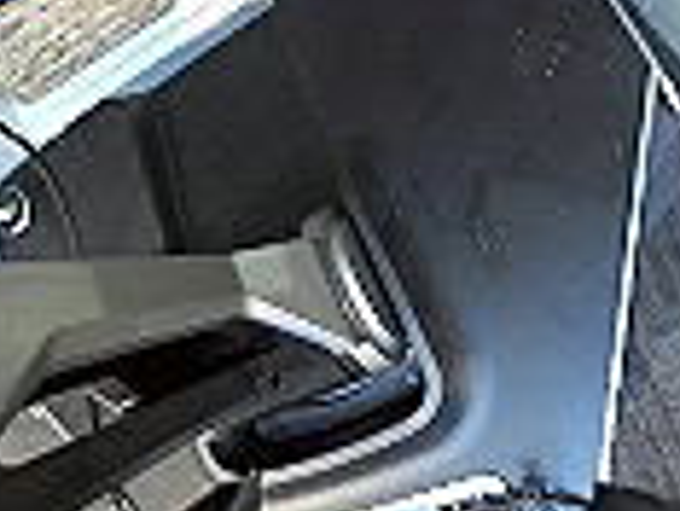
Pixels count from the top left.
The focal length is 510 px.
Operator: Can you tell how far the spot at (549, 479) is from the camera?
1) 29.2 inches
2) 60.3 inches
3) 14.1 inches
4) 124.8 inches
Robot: 3) 14.1 inches
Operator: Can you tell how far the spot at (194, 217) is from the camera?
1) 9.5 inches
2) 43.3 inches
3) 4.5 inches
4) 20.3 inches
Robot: 4) 20.3 inches
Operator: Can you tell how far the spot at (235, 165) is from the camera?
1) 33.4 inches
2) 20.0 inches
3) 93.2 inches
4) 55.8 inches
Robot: 2) 20.0 inches
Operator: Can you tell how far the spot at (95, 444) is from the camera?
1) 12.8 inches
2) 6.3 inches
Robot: 2) 6.3 inches
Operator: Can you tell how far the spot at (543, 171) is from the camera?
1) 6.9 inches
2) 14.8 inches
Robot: 2) 14.8 inches
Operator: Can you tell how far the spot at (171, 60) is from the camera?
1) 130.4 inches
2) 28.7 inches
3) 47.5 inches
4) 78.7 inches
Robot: 2) 28.7 inches
